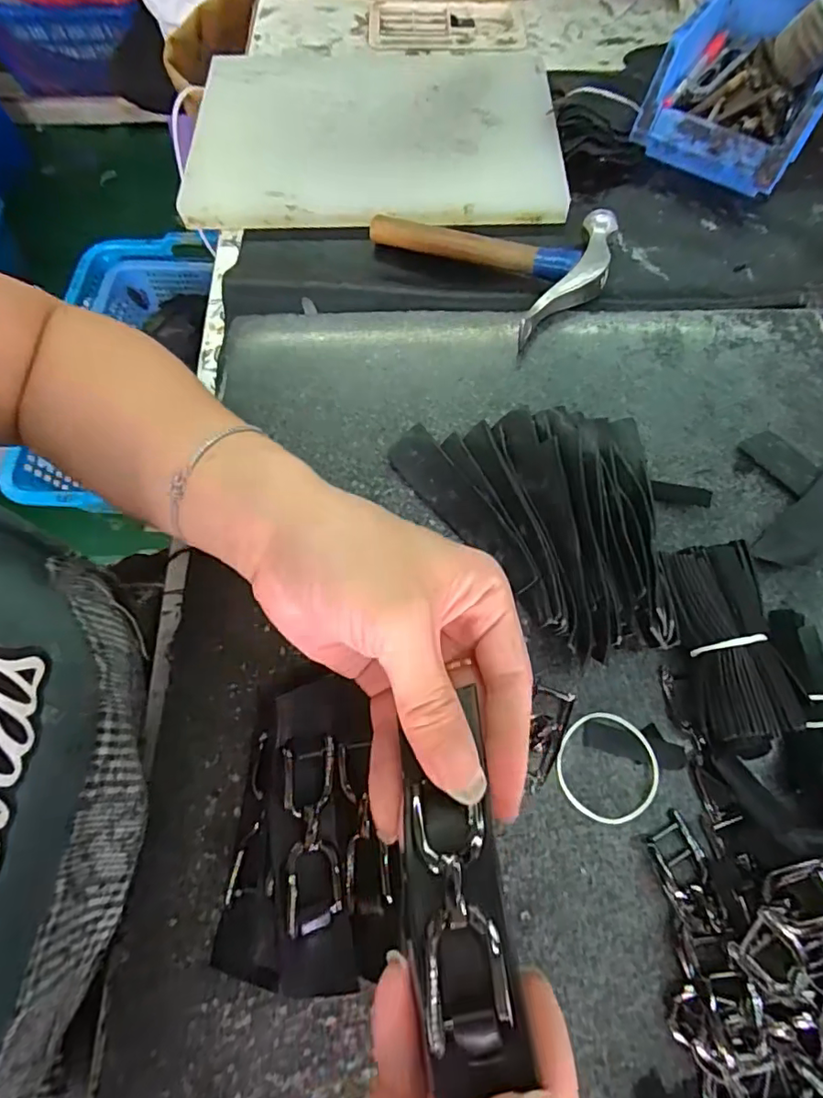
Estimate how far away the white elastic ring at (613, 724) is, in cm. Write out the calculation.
Opposite edges: (607, 712), (607, 826)
Actual size ≈ 5.4 cm
Size in pixels = 826 - 712 = 114 px
Focal length ≈ 540 px
Distance from the camera = focal length × actual size / size in pixels = 540 × 5.4 / 114 = 25.6 cm
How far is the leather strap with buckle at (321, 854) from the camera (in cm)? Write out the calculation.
Opposite edges: (319, 678), (317, 997)
Actual size ≈ 13.6 cm
Size in pixels = √((319 - 317)² + (997 - 678)²) = 319 px
Distance from the camera = focal length × actual size / size in pixels = 540 × 13.6 / 319 = 23.0 cm
